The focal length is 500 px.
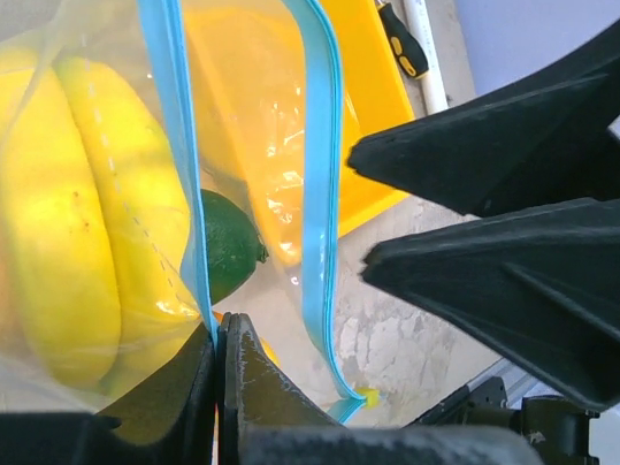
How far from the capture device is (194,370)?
0.095m

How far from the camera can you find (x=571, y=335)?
15.1 centimetres

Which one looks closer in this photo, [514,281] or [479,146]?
[514,281]

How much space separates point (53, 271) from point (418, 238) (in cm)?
12.0

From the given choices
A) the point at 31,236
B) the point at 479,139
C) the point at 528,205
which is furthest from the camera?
the point at 528,205

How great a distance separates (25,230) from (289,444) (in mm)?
160

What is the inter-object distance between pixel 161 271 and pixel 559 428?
1.570ft

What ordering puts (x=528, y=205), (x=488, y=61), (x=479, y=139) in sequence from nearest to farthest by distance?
(x=479, y=139) < (x=528, y=205) < (x=488, y=61)

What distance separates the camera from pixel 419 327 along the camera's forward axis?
1.932 ft

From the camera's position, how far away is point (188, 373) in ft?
0.303

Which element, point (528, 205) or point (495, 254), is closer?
point (495, 254)

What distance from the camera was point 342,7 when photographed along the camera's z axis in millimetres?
524

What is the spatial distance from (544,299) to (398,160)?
0.226 feet

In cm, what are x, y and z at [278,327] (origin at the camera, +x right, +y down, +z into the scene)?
(-2.9, 8.5, 44.2)

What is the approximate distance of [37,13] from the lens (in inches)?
13.01

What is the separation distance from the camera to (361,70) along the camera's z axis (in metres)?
0.536

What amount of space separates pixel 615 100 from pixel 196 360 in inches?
6.39

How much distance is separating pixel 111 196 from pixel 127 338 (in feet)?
0.169

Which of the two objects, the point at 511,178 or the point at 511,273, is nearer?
the point at 511,273

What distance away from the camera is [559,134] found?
0.181 m

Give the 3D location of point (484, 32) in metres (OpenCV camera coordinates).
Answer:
(0.274, -0.316, 0.819)

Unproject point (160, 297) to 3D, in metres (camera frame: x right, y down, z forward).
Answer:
(-0.053, 0.023, 0.171)

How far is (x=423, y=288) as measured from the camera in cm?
14.1
